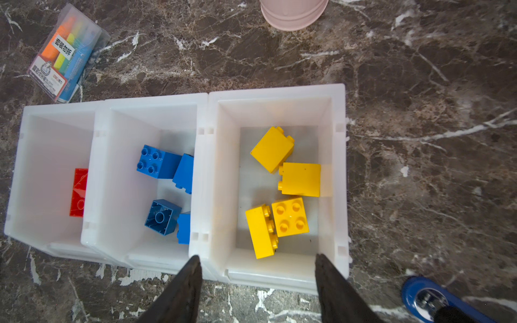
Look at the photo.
(1) Which side of the image should the white sticker @ (62,45) move toward to become horizontally centred?
Solution: Right.
(2) Tell me the move, in the camera's own directions (left/right, up/down, forward/back), that brings the highlighter pack @ (62,65) to where the blue brick @ (159,163) is. Give it in inches.
Solution: Right by 8.2 inches, then down by 6.0 inches, then back by 3.3 inches.
(3) Pick the yellow lego @ (273,148) as your reference: is the white sticker @ (62,45) to the left or to the right in the frame?
Solution: Left.
(4) To reach the yellow lego @ (273,148), which vertical direction in the picture must the highlighter pack @ (62,65) travel?
Solution: Down.
(5) The white sticker @ (62,45) doesn't move, so does the yellow lego @ (273,148) have to travel farther from the camera or closer to the camera to get to it?
Solution: Farther.
(6) Up or down: where is the white sticker @ (62,45) in the image relative to the yellow lego @ (273,148)?
Solution: Up.
